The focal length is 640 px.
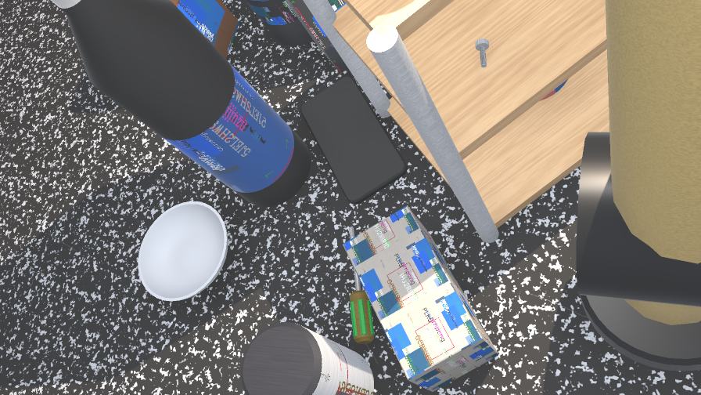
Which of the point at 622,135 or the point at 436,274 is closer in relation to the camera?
the point at 622,135

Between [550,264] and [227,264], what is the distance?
0.321 metres

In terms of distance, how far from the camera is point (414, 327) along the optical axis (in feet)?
1.615

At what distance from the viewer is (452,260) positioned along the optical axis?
57.9 centimetres

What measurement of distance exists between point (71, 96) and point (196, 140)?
409 mm

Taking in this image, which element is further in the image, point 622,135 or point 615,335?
point 615,335

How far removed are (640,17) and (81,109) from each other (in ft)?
2.573

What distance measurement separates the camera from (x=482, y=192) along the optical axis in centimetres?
58.1

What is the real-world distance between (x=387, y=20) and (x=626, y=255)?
18.0 cm

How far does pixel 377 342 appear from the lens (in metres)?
0.576

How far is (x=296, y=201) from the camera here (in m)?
0.666

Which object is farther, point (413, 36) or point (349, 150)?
point (349, 150)

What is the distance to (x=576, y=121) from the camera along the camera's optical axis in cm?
57.4

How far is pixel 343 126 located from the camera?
0.669 meters

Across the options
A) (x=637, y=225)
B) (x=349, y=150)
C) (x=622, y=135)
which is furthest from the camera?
(x=349, y=150)

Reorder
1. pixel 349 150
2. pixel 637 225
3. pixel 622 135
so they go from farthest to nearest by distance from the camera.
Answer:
pixel 349 150 → pixel 637 225 → pixel 622 135

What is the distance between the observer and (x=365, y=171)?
639 millimetres

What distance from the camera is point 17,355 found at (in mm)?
725

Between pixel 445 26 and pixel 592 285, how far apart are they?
0.737 feet

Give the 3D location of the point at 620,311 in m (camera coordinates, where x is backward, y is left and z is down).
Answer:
(-0.479, -0.201, 0.085)

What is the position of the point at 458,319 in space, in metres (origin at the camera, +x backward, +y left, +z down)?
(-0.482, -0.081, 0.091)

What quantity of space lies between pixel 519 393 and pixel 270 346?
204mm

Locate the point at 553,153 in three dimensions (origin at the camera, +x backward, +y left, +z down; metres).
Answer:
(-0.570, -0.180, -0.039)
